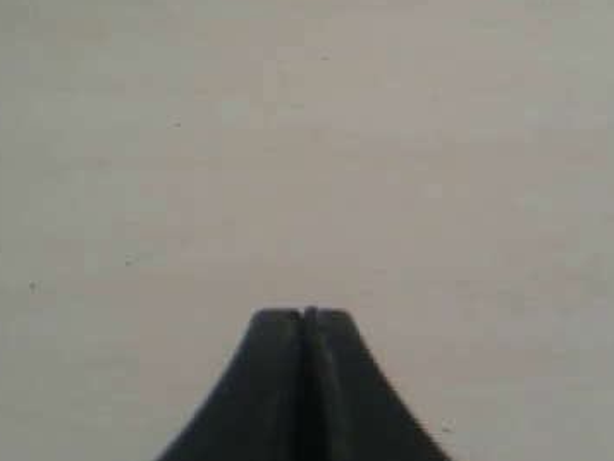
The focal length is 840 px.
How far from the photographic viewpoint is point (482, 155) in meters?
0.459

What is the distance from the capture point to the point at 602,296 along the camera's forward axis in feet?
1.261

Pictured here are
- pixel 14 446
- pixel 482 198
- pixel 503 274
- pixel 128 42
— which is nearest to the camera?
pixel 14 446

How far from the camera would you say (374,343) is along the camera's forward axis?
0.354m

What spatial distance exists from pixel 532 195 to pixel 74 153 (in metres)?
0.236

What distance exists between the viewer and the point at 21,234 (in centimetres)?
38.7

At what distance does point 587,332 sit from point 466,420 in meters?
0.075

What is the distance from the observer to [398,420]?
0.089 m

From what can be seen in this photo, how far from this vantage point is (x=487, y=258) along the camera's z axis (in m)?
0.398

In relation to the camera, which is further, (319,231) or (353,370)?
(319,231)

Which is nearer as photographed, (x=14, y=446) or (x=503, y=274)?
(x=14, y=446)

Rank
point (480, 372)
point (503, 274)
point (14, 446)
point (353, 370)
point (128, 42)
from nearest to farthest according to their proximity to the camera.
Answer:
1. point (353, 370)
2. point (14, 446)
3. point (480, 372)
4. point (503, 274)
5. point (128, 42)

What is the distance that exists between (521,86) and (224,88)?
0.604ft

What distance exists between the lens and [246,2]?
0.583 m

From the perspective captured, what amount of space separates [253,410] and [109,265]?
29.8 centimetres

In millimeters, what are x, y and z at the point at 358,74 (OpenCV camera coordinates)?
(32, -96, 517)

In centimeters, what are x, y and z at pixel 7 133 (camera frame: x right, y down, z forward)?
(-15.8, -5.1, 44.6)

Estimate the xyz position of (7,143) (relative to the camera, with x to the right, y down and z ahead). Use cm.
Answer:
(-15.6, -4.5, 43.9)

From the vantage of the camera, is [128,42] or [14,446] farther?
[128,42]

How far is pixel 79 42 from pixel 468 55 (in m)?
0.250

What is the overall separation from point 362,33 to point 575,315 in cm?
26.2

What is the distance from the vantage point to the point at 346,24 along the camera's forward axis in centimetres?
56.8

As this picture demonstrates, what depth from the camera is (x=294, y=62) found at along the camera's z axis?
522 mm
